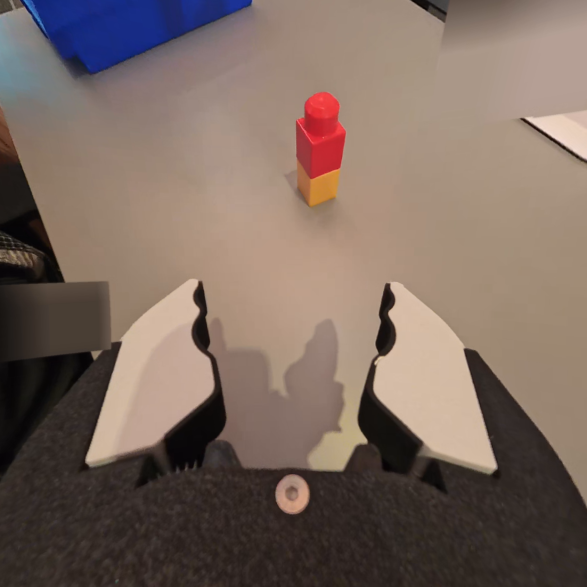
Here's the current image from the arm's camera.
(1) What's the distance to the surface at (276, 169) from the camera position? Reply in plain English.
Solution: Relative to the camera, the surface at (276, 169) sits at a depth of 0.316 meters.
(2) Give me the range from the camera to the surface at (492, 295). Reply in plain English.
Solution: The surface at (492, 295) lies at roughly 0.250 meters from the camera.
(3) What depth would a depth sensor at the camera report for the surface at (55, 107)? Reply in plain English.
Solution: The estimated depth of the surface at (55, 107) from the camera is 0.370 meters.
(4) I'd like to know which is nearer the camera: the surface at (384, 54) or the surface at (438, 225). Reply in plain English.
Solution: Comparing the surface at (384, 54) with the surface at (438, 225), the nearer to the camera is the surface at (438, 225).
